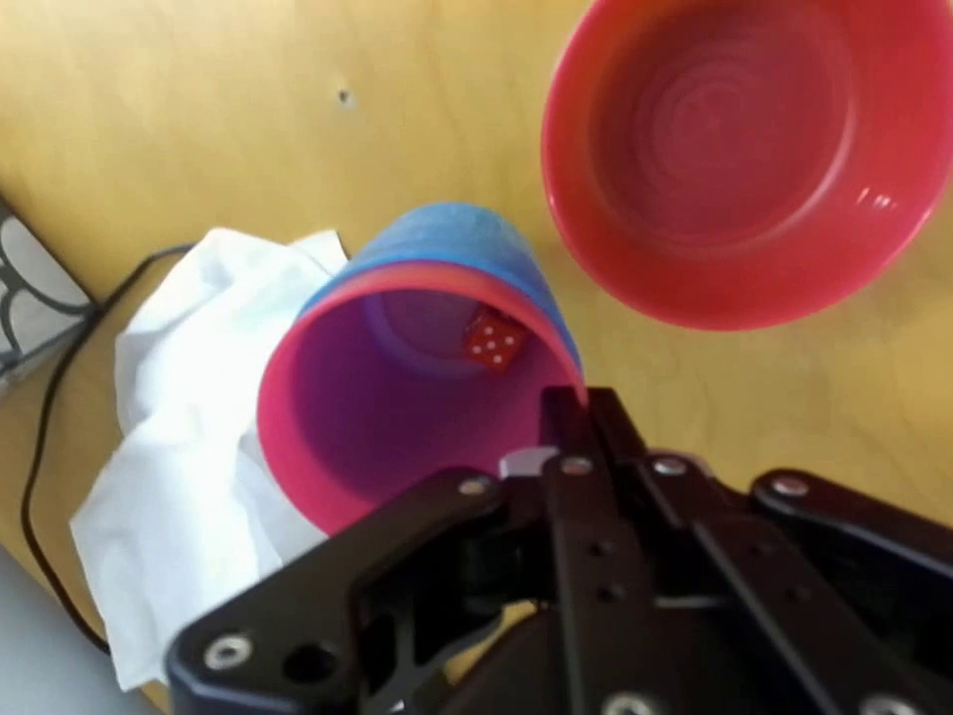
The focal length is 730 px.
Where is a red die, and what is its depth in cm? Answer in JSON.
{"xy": [497, 336], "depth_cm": 24.0}
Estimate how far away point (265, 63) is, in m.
0.270
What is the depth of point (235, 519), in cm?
26.2
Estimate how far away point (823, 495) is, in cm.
11.8
